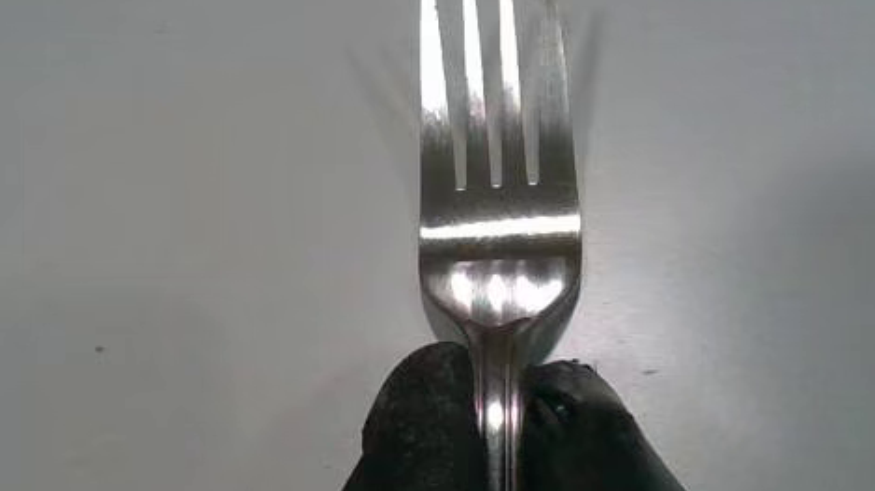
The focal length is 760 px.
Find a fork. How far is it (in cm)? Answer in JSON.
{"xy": [500, 241], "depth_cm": 11.1}
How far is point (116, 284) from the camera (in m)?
0.128
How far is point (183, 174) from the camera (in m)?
0.135
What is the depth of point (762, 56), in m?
0.124
